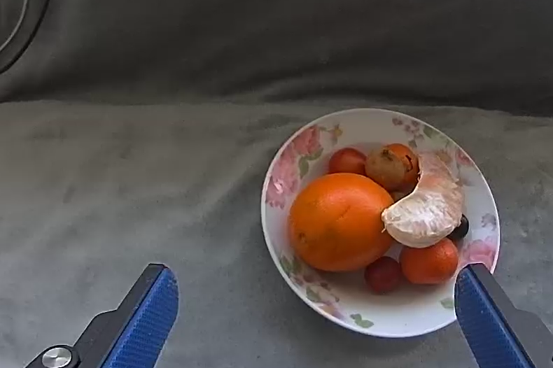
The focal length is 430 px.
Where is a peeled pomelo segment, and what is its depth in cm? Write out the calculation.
Pixel: (428, 215)
Endpoints: (409, 194), (457, 225)
Apparent size = sqrt((457 - 409)^2 + (225 - 194)^2) = 57 px
Physical size ≈ 3.8 cm
Depth = focal length * physical size / apparent size = 430 * 3.8 / 57 = 28.7 cm
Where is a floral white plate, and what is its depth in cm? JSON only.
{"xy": [412, 309], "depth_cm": 27.6}
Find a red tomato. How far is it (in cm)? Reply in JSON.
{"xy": [346, 161], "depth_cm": 31.9}
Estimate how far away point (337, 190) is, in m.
0.262
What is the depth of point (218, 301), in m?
0.275
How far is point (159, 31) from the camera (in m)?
0.324
